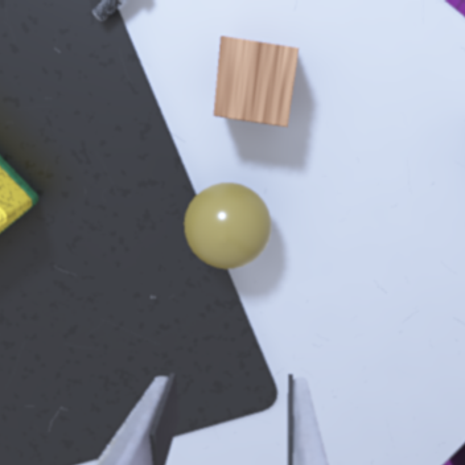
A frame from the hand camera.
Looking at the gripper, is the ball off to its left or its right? Going by the photo, left.
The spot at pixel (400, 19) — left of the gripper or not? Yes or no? no
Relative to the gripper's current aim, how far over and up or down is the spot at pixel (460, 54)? Approximately 90 mm to the right and 65 mm up.
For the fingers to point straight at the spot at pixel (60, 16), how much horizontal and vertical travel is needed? 87 mm to the left and 80 mm up in the end effector's frame.
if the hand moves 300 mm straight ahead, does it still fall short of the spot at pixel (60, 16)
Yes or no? no
